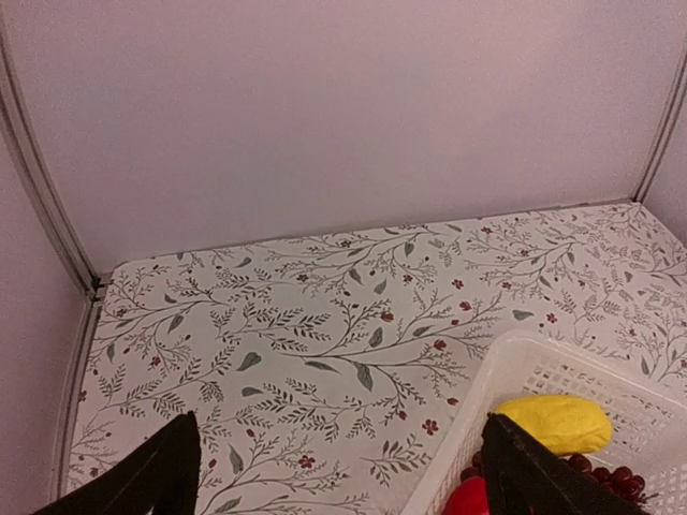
To bring the tool in line with the shiny red pepper at pixel (468, 499), nudge it right.
The lateral correction needed for the white basket at pixel (526, 364) is to the right.
Lining my fingers up with the food at pixel (571, 424) takes a sideways move of 20.1 centimetres right.
